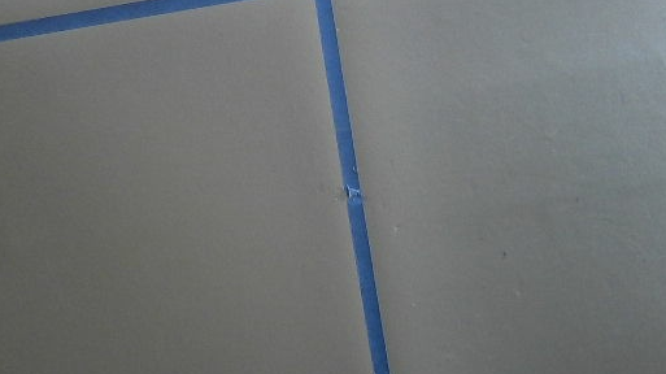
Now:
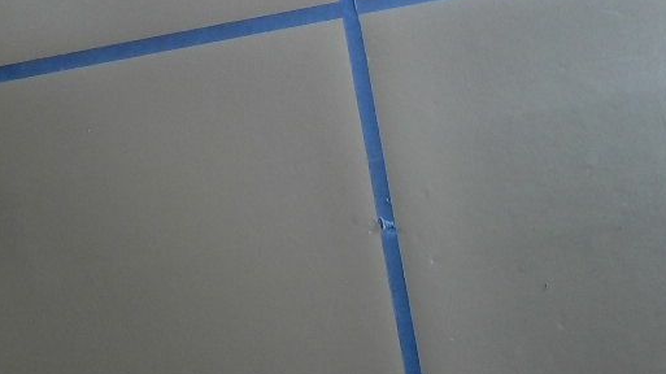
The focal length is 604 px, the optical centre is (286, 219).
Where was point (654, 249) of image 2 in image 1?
[610, 220]
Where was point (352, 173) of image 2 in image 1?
[320, 141]
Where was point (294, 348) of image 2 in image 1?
[260, 311]
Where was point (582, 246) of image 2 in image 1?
[540, 215]
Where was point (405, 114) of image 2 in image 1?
[372, 85]
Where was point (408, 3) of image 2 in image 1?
out of view
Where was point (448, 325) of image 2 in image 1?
[410, 290]
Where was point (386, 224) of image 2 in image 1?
[352, 192]
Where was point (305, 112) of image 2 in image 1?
[275, 81]
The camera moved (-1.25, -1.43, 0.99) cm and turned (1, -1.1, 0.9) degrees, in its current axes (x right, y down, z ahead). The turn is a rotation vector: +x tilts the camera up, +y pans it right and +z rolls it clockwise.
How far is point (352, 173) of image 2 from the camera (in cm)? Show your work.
Match in image 1: (320, 141)
Lens distortion: small
Corrected for the turn = (320, 141) rotated by (-1, 1.1, -0.9) degrees = (330, 151)
Shift in x = 330 − 352 = -22 px
Pixels from centre = 330 − 286 = 44 px
Depth = (focal length × move right − pixels from centre × move ahead) / shift = (604 × (-1.25) − 44 × 0.99) / (-22) = (-755 − 43.56) / (-22) = -798.56 / (-22) = 36.3 cm
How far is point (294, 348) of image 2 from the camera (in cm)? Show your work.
Match in image 1: (260, 311)
Lens distortion: small
Corrected for the turn = (260, 311) rotated by (-1, 1.1, -0.9) degrees = (273, 322)
Shift in y = 322 − 348 = -26 px
Pixels from centre = 322 − 219 = 103 px
Depth = (focal length × move down − pixels from centre × move ahead) / shift = (604 × (-1.43) − 103 × 0.99) / (-26) = (-863.72 − 101.97) / (-26) = -965.69 / (-26) = 37.1 cm
